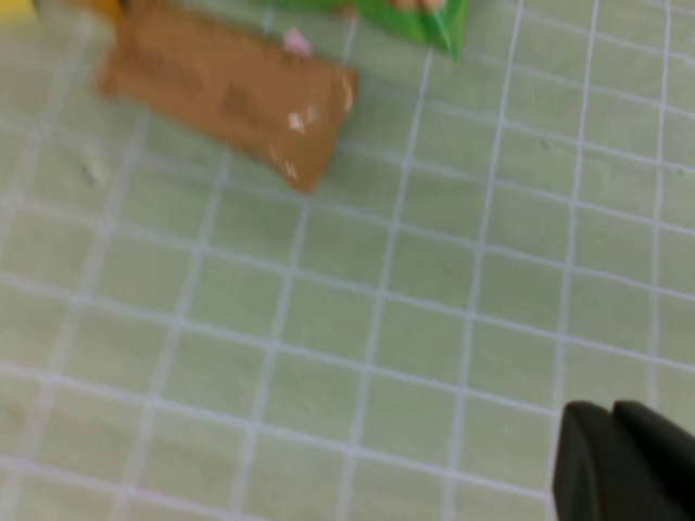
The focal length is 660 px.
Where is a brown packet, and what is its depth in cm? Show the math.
Location: (228, 87)
Edge pixels: (204, 132), (252, 31)
Size in pixels = √((252 - 204)² + (132 - 31)²) = 112 px
Real size ≈ 5.4 cm
Distance = focal length × real size / size in pixels = 660 × 5.4 / 112 = 31.8 cm
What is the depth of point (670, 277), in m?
0.372
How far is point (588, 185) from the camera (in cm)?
38.4
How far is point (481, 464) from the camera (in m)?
0.322
